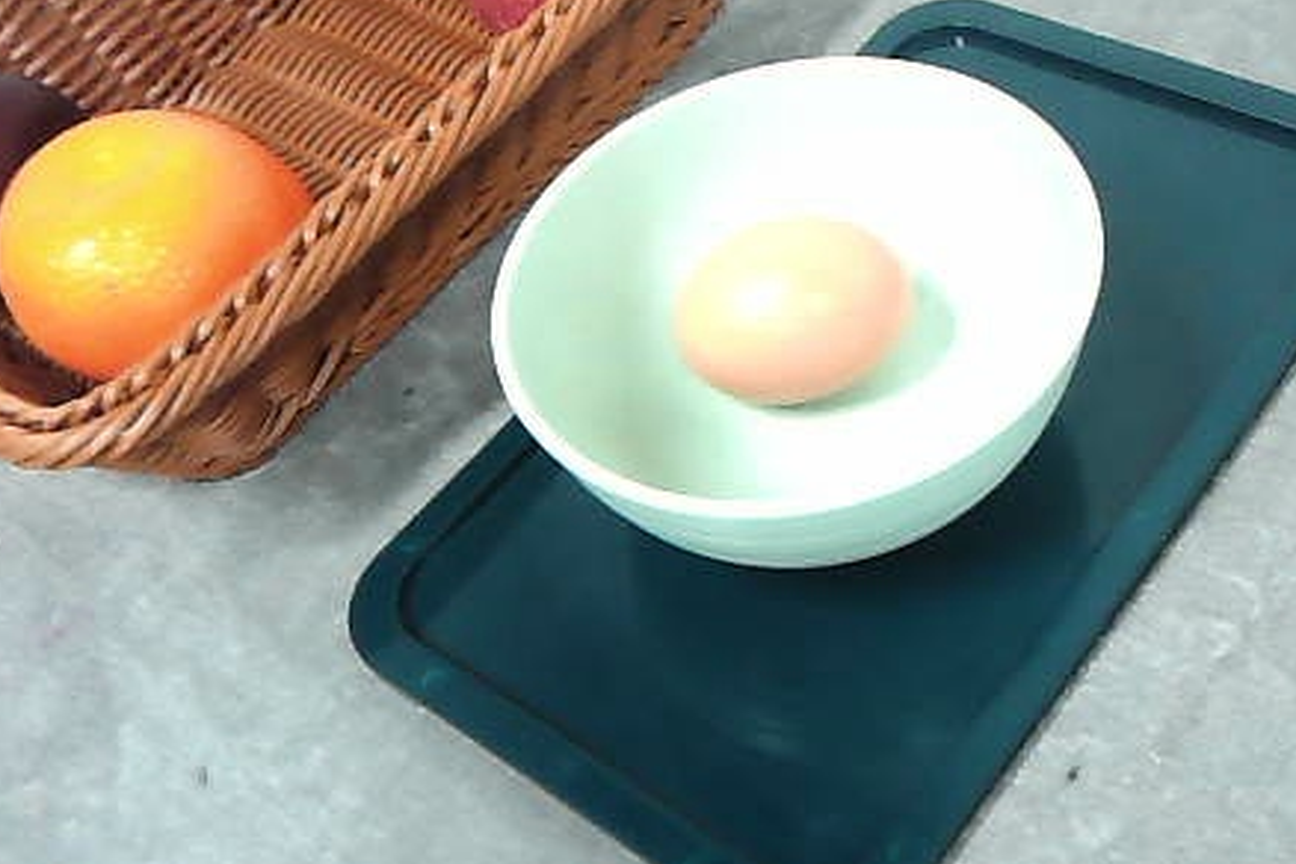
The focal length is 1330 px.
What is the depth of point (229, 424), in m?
0.344
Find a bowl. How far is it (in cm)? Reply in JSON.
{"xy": [912, 152], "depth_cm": 32.5}
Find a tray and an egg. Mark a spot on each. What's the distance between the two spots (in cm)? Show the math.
Tray: at (782, 729), depth ≈ 30.2 cm
Egg: at (794, 306), depth ≈ 31.2 cm
Difference in the image plane ≈ 9.8 cm
Depth difference = 31.2 - 30.2 = 1.0 cm
Straight-line distance = √(difference in the image plane² + depth difference²) = √(9.8² + 1.0²) = 9.9 cm
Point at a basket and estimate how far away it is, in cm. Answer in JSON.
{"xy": [282, 25], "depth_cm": 45.7}
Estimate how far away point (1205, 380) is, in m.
0.332
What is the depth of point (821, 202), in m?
0.336
